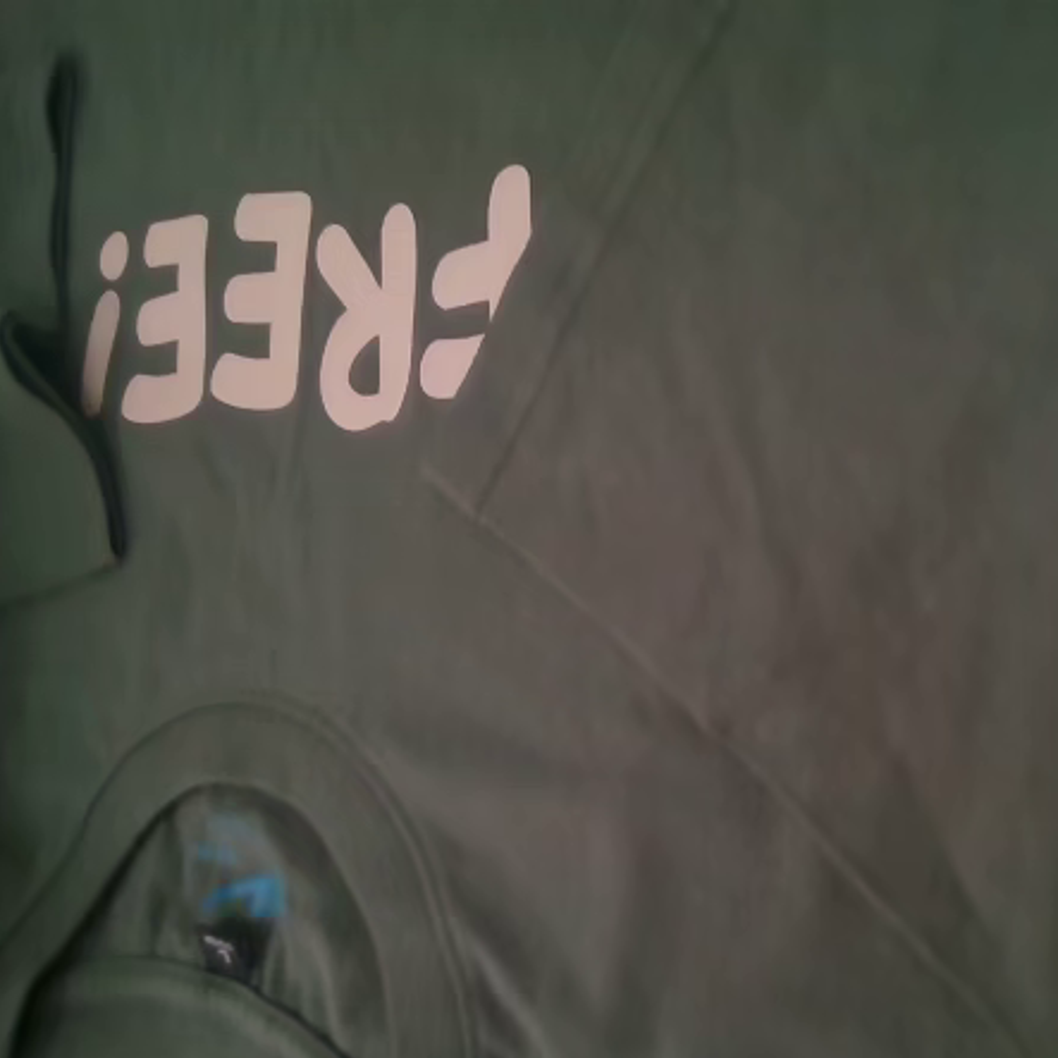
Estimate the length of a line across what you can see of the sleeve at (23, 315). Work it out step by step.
True size ≈ 15.9 cm
Opposite edges: (23, 70), (23, 598)
Size in pixels = 598 − 70 = 528 px
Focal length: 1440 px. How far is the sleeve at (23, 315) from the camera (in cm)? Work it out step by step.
Depth = focal length × true size / size in pixels = 1440 × 15.9 / 528 = 43.4 cm
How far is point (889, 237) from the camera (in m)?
0.250
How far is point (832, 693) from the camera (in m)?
0.250
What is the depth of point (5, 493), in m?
0.429
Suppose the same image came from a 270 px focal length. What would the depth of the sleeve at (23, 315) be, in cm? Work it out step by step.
Depth = focal length × true size / size in pixels = 270 × 15.9 / 528 = 8.1 cm
